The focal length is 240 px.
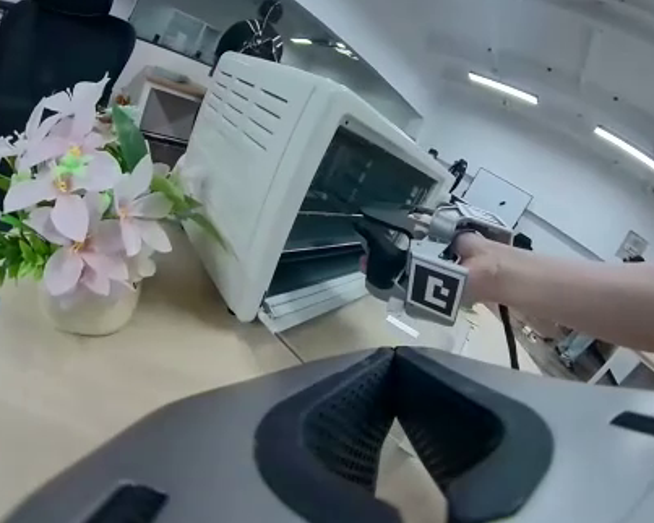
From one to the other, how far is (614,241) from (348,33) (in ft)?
18.307

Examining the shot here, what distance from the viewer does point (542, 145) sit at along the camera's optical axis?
9.852ft

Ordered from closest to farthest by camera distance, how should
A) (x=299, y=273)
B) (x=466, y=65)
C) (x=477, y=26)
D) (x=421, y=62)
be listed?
(x=299, y=273) → (x=477, y=26) → (x=466, y=65) → (x=421, y=62)

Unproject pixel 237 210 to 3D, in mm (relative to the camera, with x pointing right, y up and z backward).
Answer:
(-89, 49, -242)

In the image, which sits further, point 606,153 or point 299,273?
point 606,153

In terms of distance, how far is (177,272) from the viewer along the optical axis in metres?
0.316

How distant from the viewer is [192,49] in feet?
8.600

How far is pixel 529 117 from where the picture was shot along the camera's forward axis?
10.043 ft

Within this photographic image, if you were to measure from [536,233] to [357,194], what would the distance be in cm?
461.1

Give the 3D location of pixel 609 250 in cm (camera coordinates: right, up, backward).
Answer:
(473.7, 1.1, -244.2)

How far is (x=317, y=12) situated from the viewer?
2.235 metres

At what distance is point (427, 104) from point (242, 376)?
19.327ft

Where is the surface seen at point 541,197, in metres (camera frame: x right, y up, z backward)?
(3.785, 1.092, -3.187)

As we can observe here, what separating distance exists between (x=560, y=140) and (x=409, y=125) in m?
3.226

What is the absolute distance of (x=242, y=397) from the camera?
77 mm

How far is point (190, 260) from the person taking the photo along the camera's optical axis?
1.128 ft

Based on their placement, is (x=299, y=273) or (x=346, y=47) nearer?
(x=299, y=273)

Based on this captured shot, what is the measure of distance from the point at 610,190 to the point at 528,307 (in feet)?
17.003

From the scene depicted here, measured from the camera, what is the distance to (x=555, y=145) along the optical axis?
2.840 m

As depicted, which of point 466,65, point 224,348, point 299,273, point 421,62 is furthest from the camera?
point 421,62

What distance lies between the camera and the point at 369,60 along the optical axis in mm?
3085

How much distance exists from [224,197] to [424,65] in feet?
17.353

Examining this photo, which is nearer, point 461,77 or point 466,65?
point 466,65
